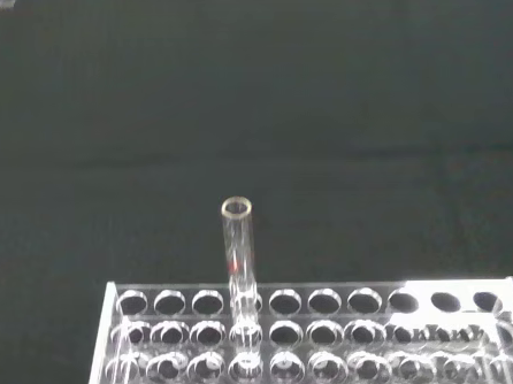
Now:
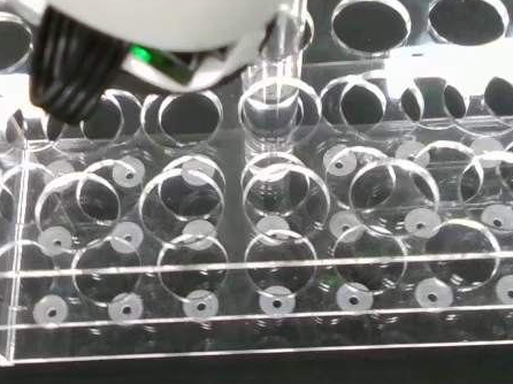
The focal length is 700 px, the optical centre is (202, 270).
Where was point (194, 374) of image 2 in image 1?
out of view
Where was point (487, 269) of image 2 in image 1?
out of view
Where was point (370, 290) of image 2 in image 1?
out of view
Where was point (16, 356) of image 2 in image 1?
out of view
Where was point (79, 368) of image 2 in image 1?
out of view
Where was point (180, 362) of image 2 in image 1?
out of view
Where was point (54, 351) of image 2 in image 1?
out of view
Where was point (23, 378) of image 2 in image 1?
out of view
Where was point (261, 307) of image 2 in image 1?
out of view
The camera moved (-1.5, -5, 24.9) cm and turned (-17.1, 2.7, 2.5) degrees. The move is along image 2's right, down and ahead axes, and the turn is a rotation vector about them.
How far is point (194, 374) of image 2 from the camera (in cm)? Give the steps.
Match in image 1: out of view, so can't triangulate
Estimated depth ~ 22.0 cm
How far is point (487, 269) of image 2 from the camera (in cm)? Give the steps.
Match in image 1: out of view, so can't triangulate
Estimated depth ~ 22.4 cm
